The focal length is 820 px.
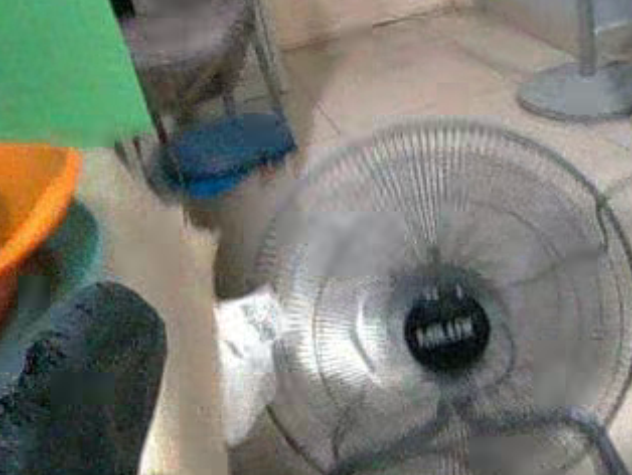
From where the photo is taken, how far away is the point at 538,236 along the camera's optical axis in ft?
2.795

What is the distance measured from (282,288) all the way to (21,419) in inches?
32.81

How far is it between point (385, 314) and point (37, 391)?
800 mm

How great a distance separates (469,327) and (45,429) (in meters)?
0.769

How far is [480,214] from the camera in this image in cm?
86.7

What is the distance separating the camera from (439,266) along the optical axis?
86.7cm

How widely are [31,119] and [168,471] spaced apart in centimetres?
32.6

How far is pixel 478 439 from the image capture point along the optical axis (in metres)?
0.957

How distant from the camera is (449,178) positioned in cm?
87.0

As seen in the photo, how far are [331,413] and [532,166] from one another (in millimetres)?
347

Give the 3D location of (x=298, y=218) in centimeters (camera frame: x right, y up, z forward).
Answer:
(-1.7, 2.1, 89.9)

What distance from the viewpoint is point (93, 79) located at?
54.9 cm

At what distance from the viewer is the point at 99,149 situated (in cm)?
56.8

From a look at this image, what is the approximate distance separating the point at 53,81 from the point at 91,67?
0.085ft

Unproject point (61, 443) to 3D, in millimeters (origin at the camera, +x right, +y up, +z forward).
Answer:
(-22, -18, 72)

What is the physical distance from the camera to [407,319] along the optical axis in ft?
2.756

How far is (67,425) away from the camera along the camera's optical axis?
0.073m

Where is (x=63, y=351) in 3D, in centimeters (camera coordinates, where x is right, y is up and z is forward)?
(-2.3, -1.0, 7.6)
